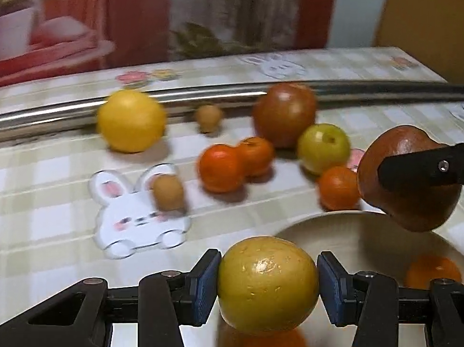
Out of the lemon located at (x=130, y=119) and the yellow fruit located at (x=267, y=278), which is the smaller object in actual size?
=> The yellow fruit
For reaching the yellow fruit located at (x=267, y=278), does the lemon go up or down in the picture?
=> Down
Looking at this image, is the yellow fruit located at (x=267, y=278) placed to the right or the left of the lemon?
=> Right
